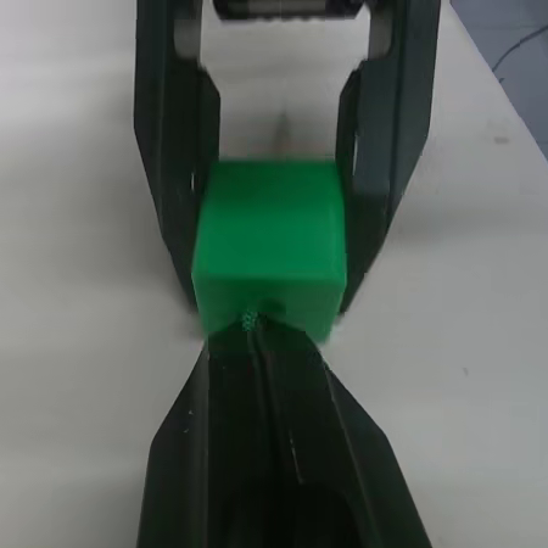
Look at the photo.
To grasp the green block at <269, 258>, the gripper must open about 2.7 centimetres.
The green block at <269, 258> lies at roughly 8.7 centimetres from the camera.
